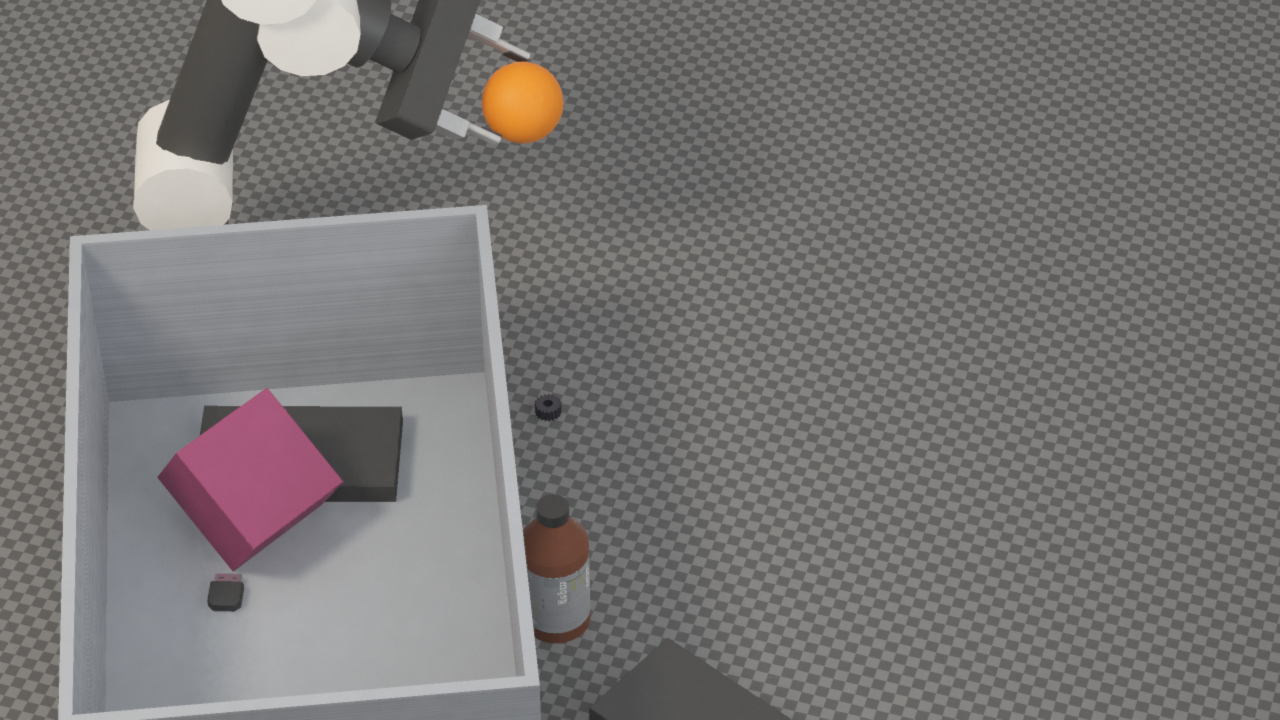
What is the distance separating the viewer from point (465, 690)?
2.721 metres

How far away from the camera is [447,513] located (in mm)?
3155

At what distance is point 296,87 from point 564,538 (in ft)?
2.810

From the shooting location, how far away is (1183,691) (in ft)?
9.839

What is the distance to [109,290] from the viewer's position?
10.359 ft

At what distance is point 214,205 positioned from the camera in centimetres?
320.5

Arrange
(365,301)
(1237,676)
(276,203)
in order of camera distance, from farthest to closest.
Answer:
(276,203), (365,301), (1237,676)

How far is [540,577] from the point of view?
2980mm

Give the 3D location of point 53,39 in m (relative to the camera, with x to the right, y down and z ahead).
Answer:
(-0.661, -0.361, 3.672)

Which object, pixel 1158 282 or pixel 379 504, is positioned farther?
pixel 1158 282

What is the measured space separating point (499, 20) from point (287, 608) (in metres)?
0.894

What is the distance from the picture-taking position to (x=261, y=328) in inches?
126.58

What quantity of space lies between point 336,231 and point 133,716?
61.5cm

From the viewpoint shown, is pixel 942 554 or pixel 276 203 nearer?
pixel 942 554

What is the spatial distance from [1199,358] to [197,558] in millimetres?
1027

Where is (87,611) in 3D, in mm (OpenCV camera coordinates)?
(-491, 224, 2894)

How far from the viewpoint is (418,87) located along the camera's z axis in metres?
3.130
